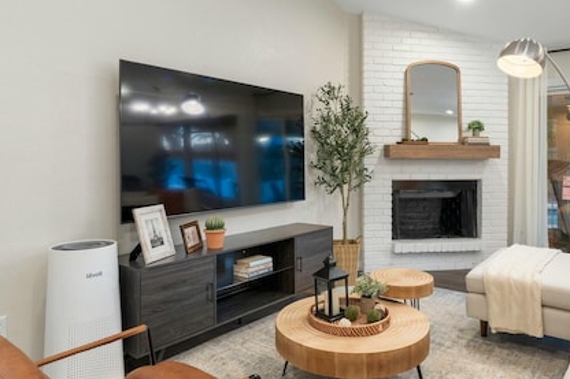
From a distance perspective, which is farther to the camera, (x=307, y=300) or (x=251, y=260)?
(x=251, y=260)

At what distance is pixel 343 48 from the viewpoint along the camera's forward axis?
14.6ft

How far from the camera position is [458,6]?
381 cm

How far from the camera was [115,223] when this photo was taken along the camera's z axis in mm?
2705

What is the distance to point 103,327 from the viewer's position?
224 cm

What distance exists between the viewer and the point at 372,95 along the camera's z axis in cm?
436

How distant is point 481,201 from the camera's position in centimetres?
449

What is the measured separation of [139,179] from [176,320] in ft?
2.81

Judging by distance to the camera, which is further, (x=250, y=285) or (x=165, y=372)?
(x=250, y=285)

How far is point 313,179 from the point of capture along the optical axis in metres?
4.12

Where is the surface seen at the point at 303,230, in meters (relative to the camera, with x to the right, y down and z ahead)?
(0.17, 0.33, 3.47)

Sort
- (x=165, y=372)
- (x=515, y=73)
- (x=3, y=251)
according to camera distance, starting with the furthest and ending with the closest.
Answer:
(x=515, y=73)
(x=3, y=251)
(x=165, y=372)

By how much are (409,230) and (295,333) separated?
2911mm

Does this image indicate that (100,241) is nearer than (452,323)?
Yes

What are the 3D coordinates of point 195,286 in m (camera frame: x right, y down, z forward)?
(-0.52, 0.57, 2.63)

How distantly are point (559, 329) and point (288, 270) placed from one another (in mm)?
1855

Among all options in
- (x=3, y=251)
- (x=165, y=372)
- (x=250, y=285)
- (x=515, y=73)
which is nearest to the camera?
(x=165, y=372)

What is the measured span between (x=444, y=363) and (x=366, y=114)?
2520 millimetres

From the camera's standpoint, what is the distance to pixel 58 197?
7.98 ft

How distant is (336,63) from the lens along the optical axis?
4.34 m

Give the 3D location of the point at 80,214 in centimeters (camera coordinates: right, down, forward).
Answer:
(-114, 13, 253)

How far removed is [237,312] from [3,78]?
6.24 feet

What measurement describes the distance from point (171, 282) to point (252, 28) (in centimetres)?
213
